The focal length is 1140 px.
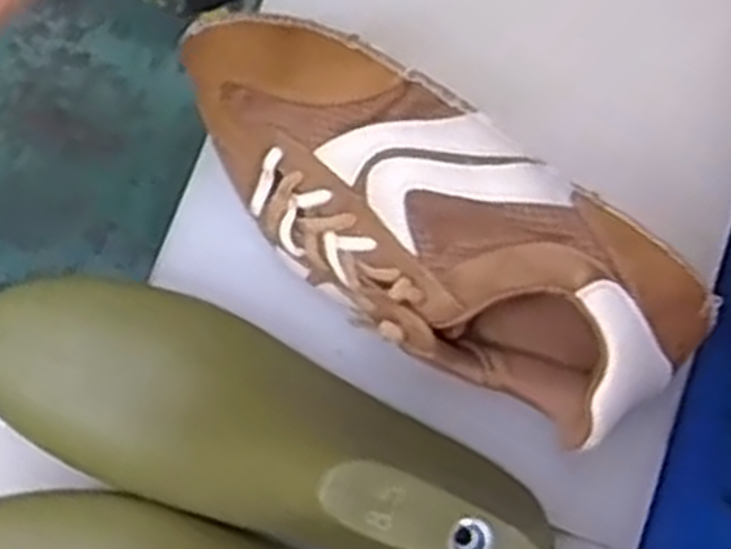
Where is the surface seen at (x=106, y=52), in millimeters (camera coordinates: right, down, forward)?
(-135, -115, 585)

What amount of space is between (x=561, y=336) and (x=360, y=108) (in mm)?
136

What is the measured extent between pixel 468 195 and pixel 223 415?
131mm

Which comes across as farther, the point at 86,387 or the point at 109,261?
the point at 109,261

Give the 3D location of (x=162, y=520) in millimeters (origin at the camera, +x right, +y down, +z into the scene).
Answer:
(-83, 101, 473)

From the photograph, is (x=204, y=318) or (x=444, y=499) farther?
(x=204, y=318)

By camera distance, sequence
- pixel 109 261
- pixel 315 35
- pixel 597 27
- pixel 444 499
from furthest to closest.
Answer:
pixel 109 261, pixel 597 27, pixel 315 35, pixel 444 499

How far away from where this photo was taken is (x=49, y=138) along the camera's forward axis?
579 mm

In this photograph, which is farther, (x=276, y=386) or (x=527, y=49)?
(x=527, y=49)

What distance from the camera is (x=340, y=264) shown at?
0.473 metres

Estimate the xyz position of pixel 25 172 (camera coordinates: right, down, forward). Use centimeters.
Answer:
(-17.4, -5.2, 57.7)

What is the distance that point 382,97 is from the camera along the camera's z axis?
456 millimetres

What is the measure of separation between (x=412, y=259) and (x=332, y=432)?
75mm

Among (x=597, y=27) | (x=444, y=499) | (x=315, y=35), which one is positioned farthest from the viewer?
(x=597, y=27)

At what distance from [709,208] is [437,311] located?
0.164 m

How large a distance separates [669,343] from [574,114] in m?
0.131

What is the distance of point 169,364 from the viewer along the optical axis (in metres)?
0.472

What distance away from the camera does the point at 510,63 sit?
528 millimetres

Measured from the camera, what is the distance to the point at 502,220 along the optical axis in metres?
0.447

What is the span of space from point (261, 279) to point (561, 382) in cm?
14.1

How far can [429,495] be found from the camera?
0.417 meters

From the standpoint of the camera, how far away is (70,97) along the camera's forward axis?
58.1 cm

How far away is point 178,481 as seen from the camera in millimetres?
463
